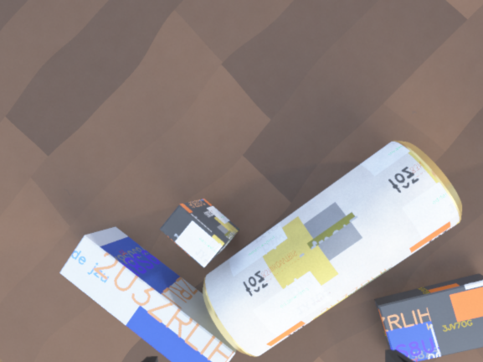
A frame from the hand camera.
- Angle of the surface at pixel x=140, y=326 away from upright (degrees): 90°
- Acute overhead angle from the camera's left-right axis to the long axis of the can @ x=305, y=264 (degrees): 37°
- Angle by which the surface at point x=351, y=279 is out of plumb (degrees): 53°
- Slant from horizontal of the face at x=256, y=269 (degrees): 36°
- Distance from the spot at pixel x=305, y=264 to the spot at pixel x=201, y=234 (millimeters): 53 millimeters
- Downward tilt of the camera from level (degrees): 82°
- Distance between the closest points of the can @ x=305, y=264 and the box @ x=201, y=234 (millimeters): 5 millimeters
